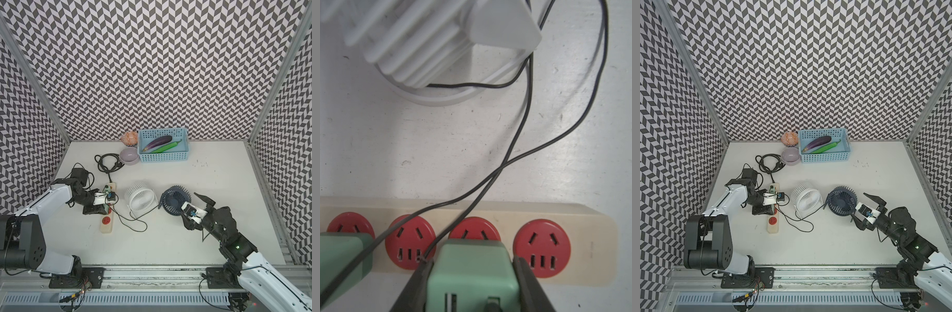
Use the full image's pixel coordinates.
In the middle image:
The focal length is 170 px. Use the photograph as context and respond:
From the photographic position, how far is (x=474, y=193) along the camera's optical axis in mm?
138

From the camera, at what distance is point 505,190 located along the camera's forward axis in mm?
141

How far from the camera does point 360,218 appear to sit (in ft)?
0.35

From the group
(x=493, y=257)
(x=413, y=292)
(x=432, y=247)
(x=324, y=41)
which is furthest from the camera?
(x=324, y=41)

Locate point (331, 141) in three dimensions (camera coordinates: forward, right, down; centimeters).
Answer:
(13.0, -12.0, -1.1)

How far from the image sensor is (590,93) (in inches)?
5.69

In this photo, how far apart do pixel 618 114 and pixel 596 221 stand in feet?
0.26

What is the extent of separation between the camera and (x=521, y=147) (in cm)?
14.1

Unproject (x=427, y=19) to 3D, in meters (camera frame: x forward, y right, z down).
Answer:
(0.062, -0.018, -0.045)

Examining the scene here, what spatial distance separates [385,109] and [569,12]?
15.3 cm

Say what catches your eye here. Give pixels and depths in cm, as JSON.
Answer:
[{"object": "green plug adapter", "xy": [471, 270], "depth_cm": 7.4}]

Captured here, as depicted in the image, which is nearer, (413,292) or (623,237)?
(413,292)

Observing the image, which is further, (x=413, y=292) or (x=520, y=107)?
(x=520, y=107)

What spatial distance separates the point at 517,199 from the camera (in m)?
0.14

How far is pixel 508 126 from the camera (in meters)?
0.14

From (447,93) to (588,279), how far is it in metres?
0.15

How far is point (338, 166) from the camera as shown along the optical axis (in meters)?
0.13

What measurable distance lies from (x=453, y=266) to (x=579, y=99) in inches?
5.47
